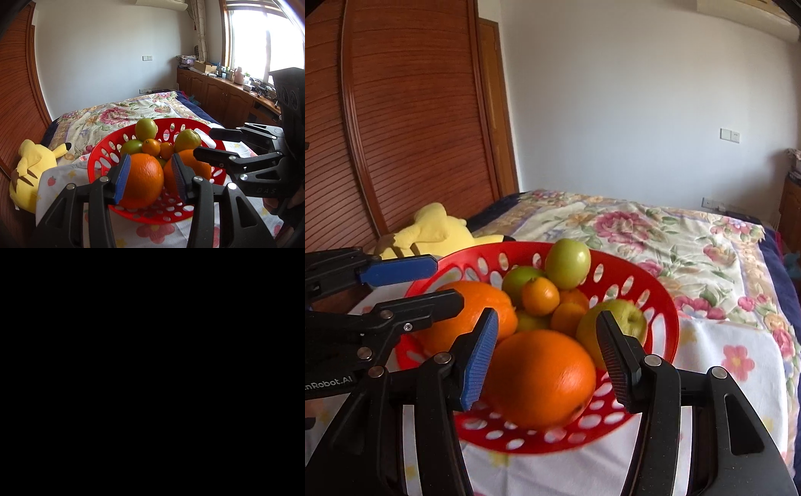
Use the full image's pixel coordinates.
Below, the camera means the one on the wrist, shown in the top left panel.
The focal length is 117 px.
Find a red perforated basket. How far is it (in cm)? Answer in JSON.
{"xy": [97, 152], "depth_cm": 19.7}
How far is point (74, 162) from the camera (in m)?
0.280
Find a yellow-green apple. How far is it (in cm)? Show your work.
Location: (187, 140)
Endpoints: (174, 142), (200, 136)
Apparent size = √((200 − 174)² + (142 − 136)²) = 27 px
Real size ≈ 5.4 cm
Depth = focal length × real size / apparent size = 117 × 5.4 / 27 = 23.4 cm
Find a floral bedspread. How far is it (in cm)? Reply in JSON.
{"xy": [114, 113], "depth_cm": 107.2}
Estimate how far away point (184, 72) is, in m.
1.886
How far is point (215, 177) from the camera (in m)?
0.169
